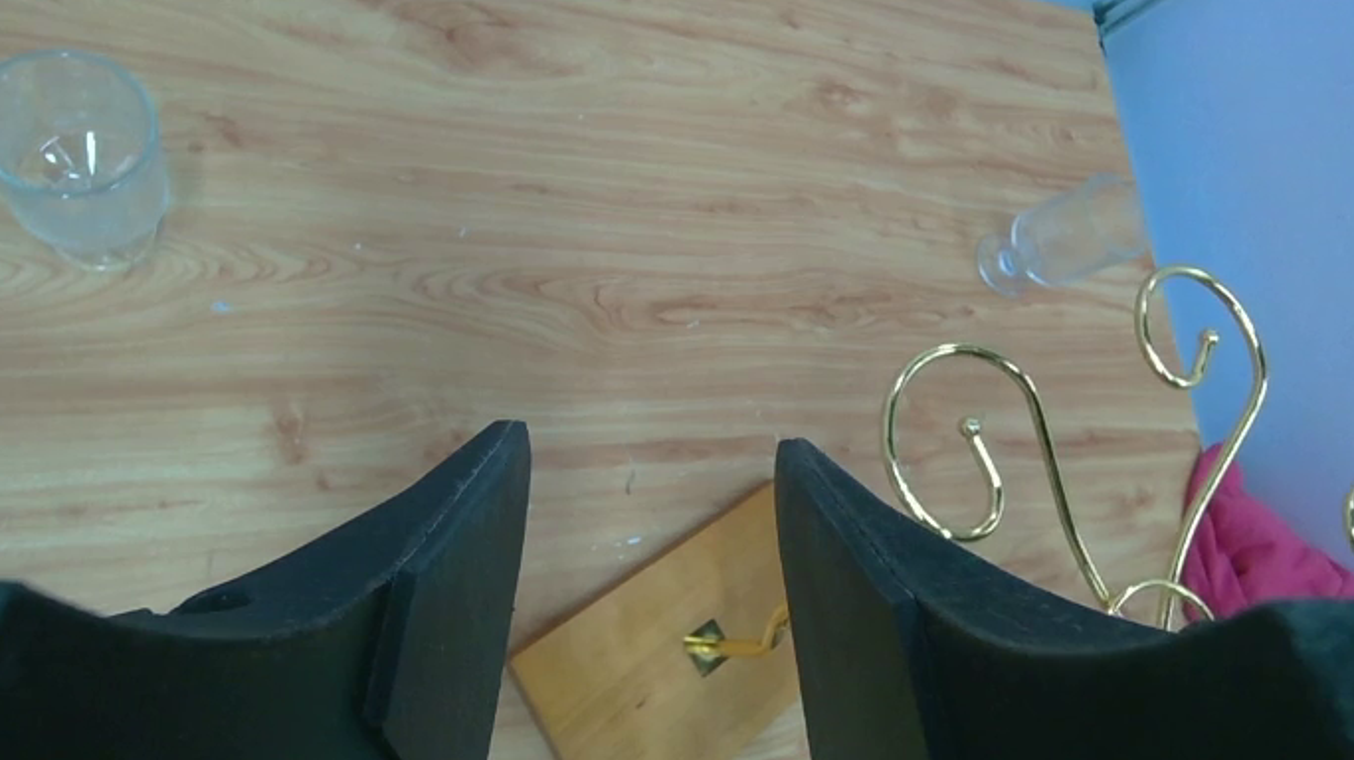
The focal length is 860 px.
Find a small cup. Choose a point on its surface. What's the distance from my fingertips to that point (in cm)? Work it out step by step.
Where the fingertips would meet: at (648, 450), depth ≈ 14.9 cm
Small cup: at (58, 117), depth ≈ 38.2 cm
Forward = object depth - fingertip depth = 38.2 - 14.9 = 23.3 cm
Right of the fingertips ≈ -26.8 cm
Down from the fingertips ≈ -12.1 cm
Straight-line distance = √(forward² + right² + down²) = √(23.3² + (-26.8)² + (-12.1)²) = 37.5 cm
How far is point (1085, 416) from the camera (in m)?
0.728
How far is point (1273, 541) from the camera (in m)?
0.716
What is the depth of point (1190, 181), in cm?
86.4
